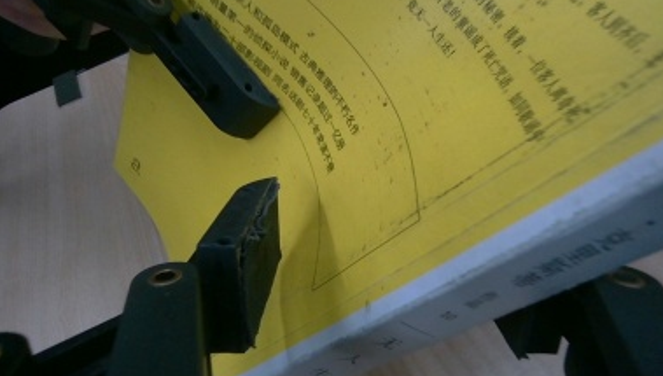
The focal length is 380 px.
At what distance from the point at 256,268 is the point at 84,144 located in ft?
0.91

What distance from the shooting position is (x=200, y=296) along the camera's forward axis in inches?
2.50

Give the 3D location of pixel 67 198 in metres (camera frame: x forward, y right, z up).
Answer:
(0.262, -0.181, -0.007)

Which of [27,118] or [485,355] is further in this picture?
[27,118]

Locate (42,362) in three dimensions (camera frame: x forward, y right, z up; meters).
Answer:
(0.062, -0.046, -0.028)

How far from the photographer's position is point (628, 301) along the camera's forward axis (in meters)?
0.06

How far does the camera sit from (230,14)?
0.420 ft

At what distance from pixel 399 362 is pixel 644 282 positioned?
126mm

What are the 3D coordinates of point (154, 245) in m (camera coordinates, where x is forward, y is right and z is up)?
(0.228, -0.105, -0.034)

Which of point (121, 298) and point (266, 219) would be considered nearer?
point (266, 219)

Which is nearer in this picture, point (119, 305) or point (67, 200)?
point (119, 305)

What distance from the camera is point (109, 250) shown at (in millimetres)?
231

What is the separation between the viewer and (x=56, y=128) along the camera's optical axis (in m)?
0.31

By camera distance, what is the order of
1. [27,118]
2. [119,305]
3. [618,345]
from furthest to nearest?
[27,118] > [119,305] > [618,345]

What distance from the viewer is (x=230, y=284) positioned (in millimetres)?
71

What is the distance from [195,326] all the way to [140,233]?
0.664 ft

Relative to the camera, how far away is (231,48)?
12.8 centimetres

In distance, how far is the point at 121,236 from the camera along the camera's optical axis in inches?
9.28

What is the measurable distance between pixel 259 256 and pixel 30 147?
0.31 metres

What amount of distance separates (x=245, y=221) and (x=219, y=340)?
0.02 m

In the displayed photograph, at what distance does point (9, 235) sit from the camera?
0.25 meters

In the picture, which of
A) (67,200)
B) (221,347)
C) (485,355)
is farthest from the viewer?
(67,200)

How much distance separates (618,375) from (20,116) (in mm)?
421
